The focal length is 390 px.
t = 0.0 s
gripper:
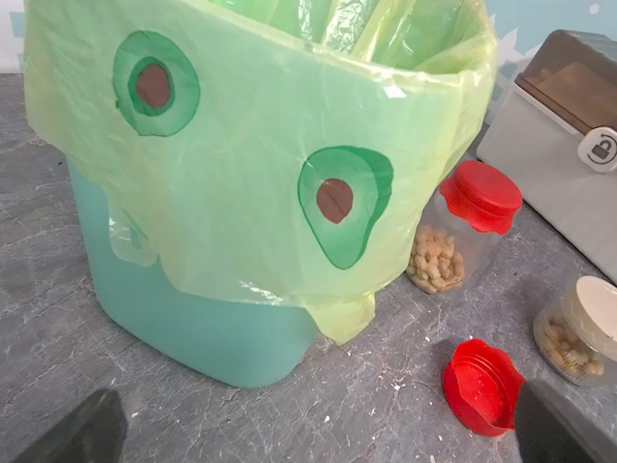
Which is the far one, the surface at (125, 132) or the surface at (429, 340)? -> The surface at (429, 340)
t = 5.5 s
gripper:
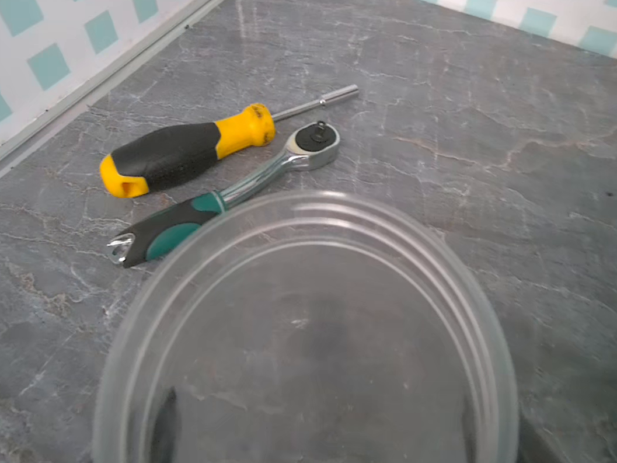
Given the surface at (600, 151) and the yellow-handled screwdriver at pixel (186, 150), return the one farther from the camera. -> The surface at (600, 151)
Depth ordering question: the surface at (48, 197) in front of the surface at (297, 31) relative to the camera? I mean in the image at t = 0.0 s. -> No
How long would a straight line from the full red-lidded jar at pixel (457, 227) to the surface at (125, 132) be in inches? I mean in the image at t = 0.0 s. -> About 11.9 inches
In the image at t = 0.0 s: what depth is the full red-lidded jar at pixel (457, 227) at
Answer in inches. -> About 14.5 inches
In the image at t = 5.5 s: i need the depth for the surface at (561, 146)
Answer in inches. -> About 11.0 inches
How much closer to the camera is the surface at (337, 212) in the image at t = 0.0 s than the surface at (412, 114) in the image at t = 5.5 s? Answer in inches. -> 5.4 inches
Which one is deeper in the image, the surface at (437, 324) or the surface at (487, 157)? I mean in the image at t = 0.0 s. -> The surface at (487, 157)
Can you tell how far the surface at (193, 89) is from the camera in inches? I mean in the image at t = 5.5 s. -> About 11.8 inches
